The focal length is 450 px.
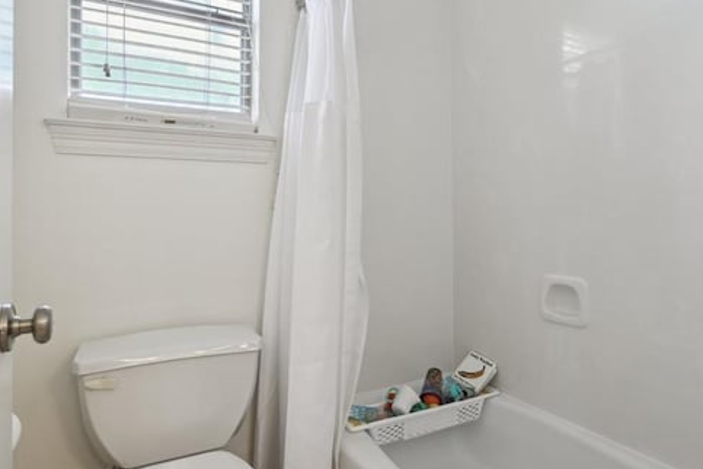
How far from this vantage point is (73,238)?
1.41 meters

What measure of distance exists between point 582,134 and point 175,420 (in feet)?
5.02

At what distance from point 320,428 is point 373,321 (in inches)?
22.7

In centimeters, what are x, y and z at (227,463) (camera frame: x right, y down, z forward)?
(-34, 63, 127)

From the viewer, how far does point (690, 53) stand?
1.16m

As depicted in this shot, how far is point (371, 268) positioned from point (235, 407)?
2.45ft

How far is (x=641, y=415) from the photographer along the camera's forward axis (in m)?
1.30

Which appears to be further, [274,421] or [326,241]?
[274,421]

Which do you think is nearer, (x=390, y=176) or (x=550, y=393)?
(x=550, y=393)

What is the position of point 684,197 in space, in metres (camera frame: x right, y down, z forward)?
(0.91, -0.10, 1.19)

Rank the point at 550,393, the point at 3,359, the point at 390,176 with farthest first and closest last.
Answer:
the point at 390,176 → the point at 550,393 → the point at 3,359

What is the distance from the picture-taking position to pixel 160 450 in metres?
1.33

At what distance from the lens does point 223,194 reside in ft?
5.22

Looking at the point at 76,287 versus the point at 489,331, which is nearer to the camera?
the point at 76,287

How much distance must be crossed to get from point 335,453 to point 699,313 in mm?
1119

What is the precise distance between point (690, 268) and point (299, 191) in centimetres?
113

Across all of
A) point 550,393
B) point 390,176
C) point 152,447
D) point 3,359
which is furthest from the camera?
point 390,176

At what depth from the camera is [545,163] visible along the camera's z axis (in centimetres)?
157

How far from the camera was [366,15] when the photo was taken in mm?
1826

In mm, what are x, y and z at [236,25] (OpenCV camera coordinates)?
(-419, -768, 1659)

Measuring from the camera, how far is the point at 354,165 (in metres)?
1.44

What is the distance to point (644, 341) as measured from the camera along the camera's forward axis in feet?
4.26

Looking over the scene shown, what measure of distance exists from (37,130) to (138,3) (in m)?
0.53
